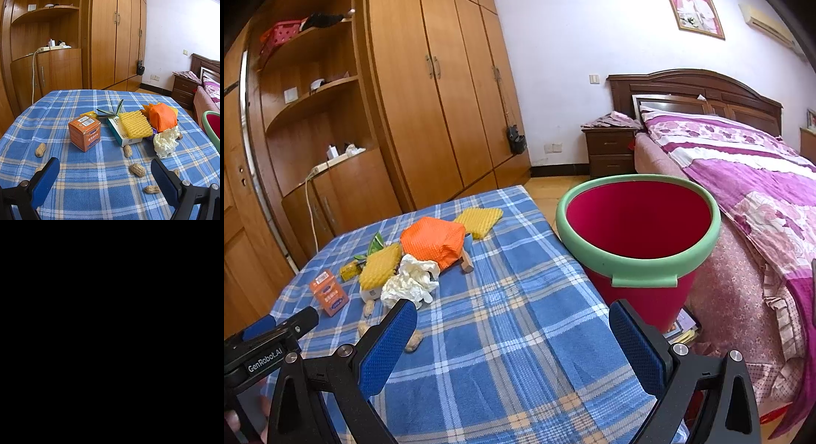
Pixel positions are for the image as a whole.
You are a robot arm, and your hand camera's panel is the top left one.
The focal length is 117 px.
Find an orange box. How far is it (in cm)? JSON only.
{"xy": [84, 134], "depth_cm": 18.9}
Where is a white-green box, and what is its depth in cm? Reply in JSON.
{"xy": [122, 133], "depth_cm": 23.2}
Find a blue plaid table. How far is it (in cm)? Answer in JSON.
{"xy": [88, 199], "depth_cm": 14.3}
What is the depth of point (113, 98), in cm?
42.6
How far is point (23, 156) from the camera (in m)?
0.19
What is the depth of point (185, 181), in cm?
6.3
